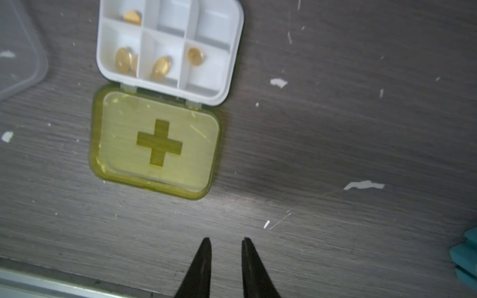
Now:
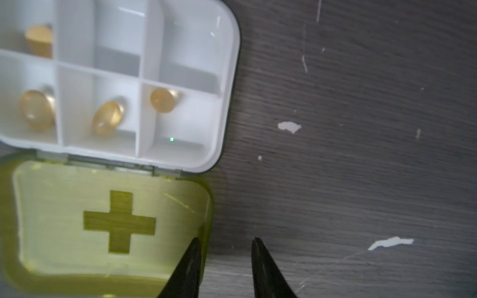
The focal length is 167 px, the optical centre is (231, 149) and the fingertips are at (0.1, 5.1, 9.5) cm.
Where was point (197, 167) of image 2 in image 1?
[212, 100]
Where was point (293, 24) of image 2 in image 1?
[282, 11]
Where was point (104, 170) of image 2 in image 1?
[154, 104]
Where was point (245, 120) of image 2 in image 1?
[247, 76]
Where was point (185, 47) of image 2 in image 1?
[210, 26]
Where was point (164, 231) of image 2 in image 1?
[187, 153]
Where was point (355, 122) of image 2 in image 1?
[329, 81]
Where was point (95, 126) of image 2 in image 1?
[153, 72]
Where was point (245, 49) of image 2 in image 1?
[248, 27]
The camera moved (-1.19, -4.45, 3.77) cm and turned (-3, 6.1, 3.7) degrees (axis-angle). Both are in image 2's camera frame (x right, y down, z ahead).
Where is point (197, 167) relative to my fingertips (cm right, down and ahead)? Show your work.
Match in image 1: (212, 100)
Lens distortion: small, but non-square pixels can throw off triangulation
Depth ≈ 8.0 cm
Right of the camera = (x - centre x) · depth / focal length = (197 - 231) · 8.0 / 167 = -1.6 cm
Down from the camera = (y - centre y) · depth / focal length = (167 - 149) · 8.0 / 167 = 0.9 cm
Offset = (right, down, depth) - fingertips = (-1.6, 0.9, 8.0) - (0.1, 5.1, 9.5) = (-1.7, -4.2, -1.5) cm
Is that point where the fingertips would close? no
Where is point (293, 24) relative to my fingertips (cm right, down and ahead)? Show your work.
Match in image 1: (282, 11)
Lens distortion: small
Without the rotation = (282, 11) rotated by (3, -6.1, -3.7) degrees = (256, -3)
Shift in x = 256 - 293 = -37 px
Pixels from centre = 256 - 231 = 25 px
Depth = (focal length · move right - pixels from centre · move ahead) / shift = (167 · (-1.19) - 25 · 3.77) / (-37) = (-198.73 - 94.25) / (-37) = -292.98 / (-37) = 7.9 cm
Right of the camera ≈ 3.0 cm
Down from the camera ≈ -5.5 cm
Offset = (right, down, depth) - fingertips = (3.0, -5.5, 7.9) - (0.1, 5.1, 9.5) = (2.9, -10.6, -1.6) cm
Is that point where the fingertips would close? no
